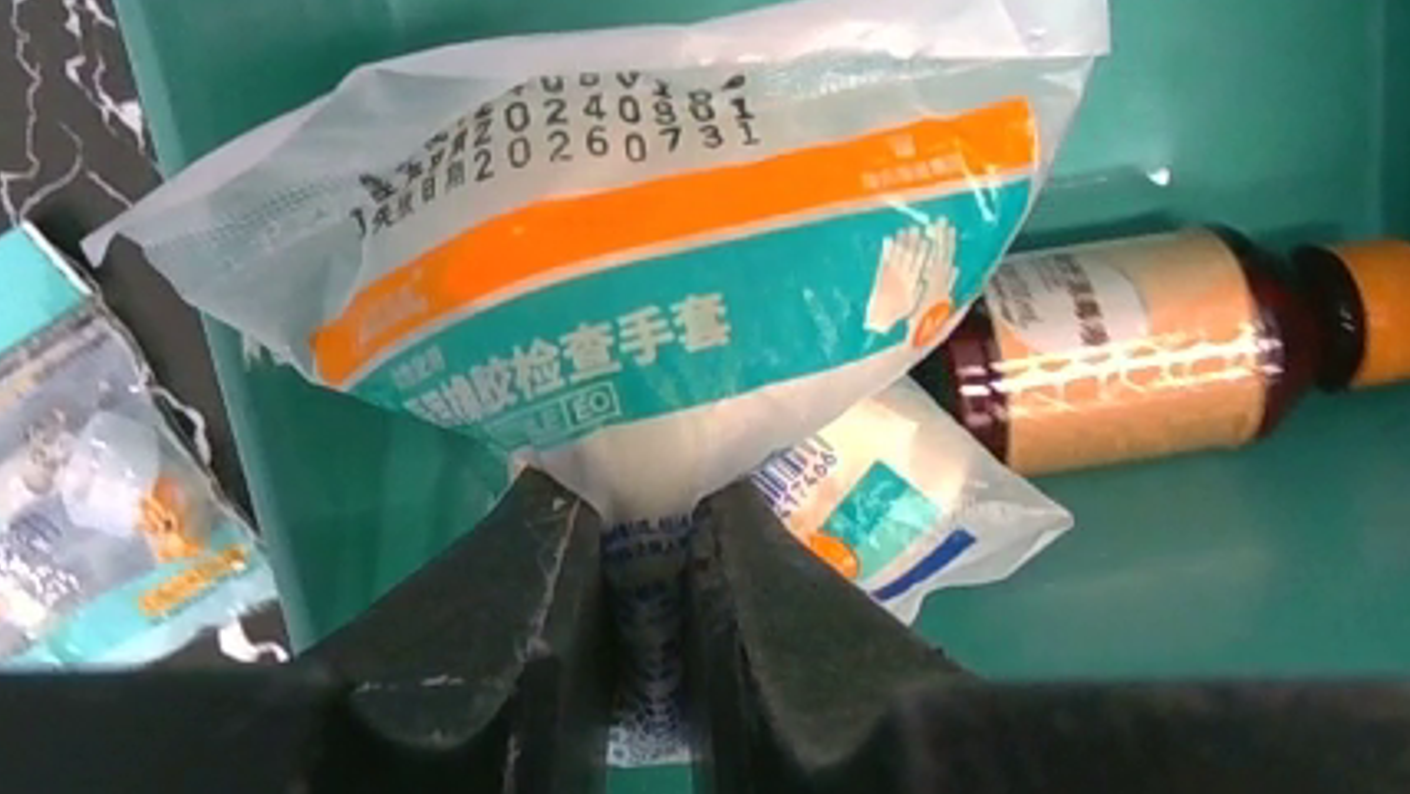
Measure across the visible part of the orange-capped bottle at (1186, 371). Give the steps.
Physical span: about 4.0 cm
Endpoints: (1166, 235), (1198, 447)
Span in the image = sqrt((1198 - 1166)^2 + (447 - 235)^2) = 214 px
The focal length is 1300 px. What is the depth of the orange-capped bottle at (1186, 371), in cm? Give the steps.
Depth = focal length * physical span / span in the image = 1300 * 4.0 / 214 = 24.3 cm
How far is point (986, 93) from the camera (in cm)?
13.2
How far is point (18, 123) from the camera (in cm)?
26.2
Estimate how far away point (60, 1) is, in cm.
25.5
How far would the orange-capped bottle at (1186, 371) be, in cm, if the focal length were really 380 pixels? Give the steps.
Depth = focal length * physical span / span in the image = 380 * 4.0 / 214 = 7.1 cm
